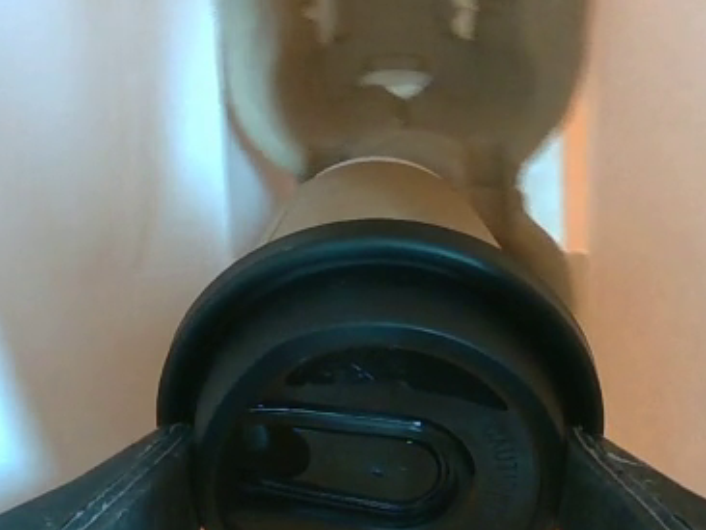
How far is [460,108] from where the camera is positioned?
0.23 m

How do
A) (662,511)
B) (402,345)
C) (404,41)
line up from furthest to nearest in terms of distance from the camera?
(404,41) → (402,345) → (662,511)

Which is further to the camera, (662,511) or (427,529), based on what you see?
(427,529)

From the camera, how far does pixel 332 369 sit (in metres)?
0.12

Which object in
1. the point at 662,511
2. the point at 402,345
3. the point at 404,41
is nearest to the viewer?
the point at 662,511

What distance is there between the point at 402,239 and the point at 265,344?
2.9 cm

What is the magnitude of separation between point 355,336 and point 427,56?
0.433 ft

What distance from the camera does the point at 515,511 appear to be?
0.414 feet

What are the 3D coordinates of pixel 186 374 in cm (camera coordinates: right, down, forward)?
(-3.0, 2.0, 13.6)

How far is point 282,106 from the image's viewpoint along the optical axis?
9.08 inches

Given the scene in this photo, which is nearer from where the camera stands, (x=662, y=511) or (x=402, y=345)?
(x=662, y=511)

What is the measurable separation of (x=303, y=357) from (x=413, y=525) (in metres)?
0.04

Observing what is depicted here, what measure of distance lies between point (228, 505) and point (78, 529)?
44mm

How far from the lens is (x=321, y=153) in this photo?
231 mm

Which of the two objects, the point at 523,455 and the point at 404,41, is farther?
the point at 404,41

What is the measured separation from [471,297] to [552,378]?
2.1 cm

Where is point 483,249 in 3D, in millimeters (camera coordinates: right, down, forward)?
(22, -3, 130)

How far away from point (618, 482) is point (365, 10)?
160 millimetres

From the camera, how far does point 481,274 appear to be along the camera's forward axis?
12.7cm

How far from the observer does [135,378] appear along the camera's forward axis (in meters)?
0.26

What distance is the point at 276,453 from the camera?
0.13m

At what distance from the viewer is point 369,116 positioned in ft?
0.76

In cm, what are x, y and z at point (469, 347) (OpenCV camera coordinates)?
(1.8, 1.3, 11.7)
